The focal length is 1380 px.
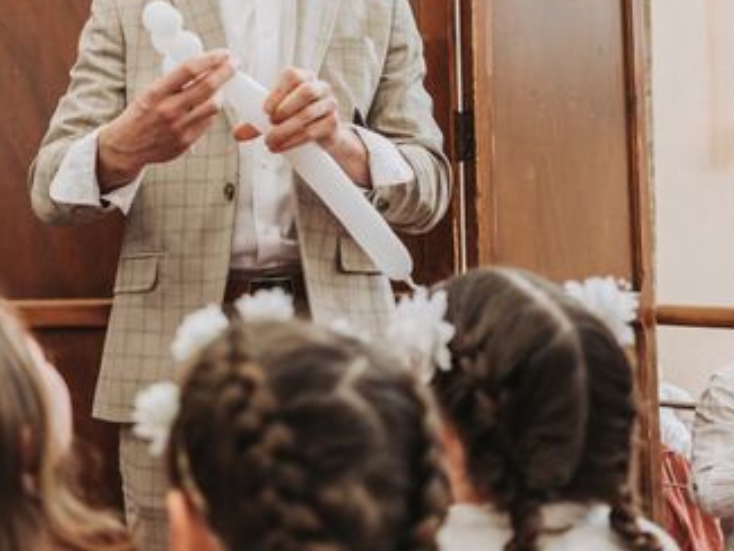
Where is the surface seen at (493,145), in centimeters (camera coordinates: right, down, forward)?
(21, -22, 235)

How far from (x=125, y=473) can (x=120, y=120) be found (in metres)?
0.52

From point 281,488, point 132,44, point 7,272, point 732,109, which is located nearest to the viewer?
point 281,488

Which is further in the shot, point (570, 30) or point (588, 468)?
point (570, 30)

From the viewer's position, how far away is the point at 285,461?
0.89 meters

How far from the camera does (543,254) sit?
2466mm

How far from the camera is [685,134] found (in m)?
4.01

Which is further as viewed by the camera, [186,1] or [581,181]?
[581,181]

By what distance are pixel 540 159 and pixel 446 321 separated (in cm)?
120

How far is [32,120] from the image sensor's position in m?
2.53

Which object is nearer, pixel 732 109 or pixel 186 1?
pixel 186 1

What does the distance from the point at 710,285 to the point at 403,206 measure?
7.28 feet

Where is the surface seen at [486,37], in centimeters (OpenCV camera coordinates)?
(20, -40, 234)

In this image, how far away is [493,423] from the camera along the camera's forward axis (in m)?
1.23

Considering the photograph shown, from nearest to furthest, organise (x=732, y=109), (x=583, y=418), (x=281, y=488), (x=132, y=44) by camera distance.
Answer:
1. (x=281, y=488)
2. (x=583, y=418)
3. (x=132, y=44)
4. (x=732, y=109)

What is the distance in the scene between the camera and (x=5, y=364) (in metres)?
1.12

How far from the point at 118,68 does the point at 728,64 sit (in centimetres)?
238

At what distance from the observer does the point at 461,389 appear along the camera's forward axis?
49.4 inches

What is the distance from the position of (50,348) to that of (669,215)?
216cm

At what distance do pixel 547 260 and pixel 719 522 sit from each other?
70cm

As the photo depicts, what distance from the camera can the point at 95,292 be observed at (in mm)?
2536

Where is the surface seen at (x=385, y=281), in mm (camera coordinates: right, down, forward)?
(25, 8, 1989)

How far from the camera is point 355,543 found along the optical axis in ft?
2.94
